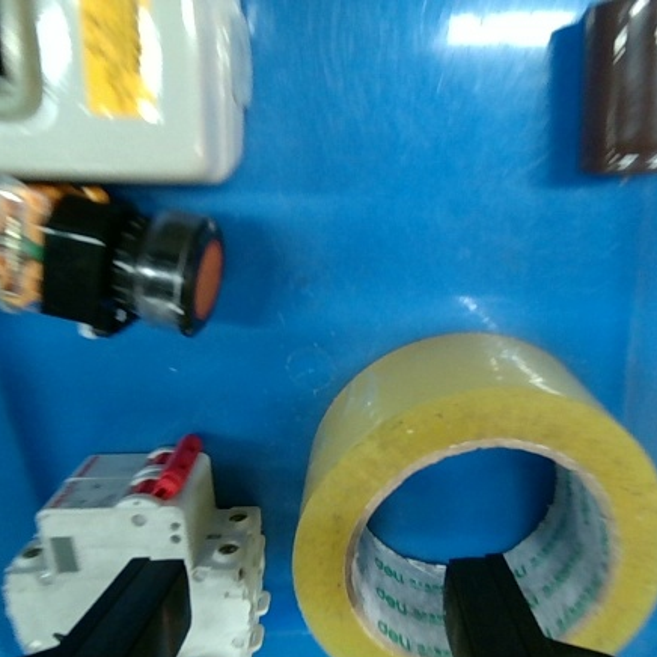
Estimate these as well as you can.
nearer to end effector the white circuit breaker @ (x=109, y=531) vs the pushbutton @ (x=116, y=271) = the white circuit breaker
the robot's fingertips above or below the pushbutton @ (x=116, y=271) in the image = below
